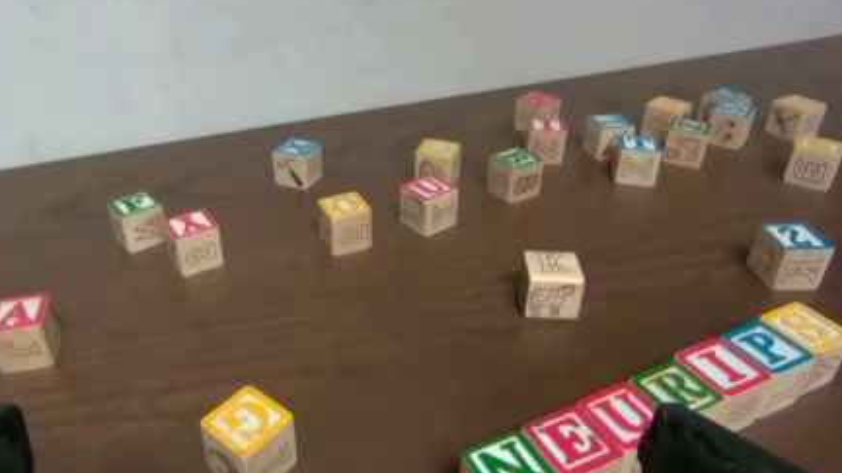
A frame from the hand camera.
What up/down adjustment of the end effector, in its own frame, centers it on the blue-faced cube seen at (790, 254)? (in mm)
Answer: Down: 108 millimeters
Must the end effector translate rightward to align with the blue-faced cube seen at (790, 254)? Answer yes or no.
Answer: Yes
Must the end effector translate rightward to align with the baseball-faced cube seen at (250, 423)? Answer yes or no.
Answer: No
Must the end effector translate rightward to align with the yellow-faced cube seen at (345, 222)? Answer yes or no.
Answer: Yes
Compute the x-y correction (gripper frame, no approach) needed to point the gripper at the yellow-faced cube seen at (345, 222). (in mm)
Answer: Right: 10 millimeters and down: 117 millimeters
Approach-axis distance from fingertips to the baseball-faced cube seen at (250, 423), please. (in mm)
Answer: Roughly 135 millimeters
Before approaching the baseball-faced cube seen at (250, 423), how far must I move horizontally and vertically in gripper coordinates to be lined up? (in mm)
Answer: Left: 34 millimeters and down: 128 millimeters
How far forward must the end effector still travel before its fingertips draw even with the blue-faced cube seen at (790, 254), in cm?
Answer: Roughly 24.9 centimeters
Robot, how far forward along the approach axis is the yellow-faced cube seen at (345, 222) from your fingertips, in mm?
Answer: Roughly 306 millimeters
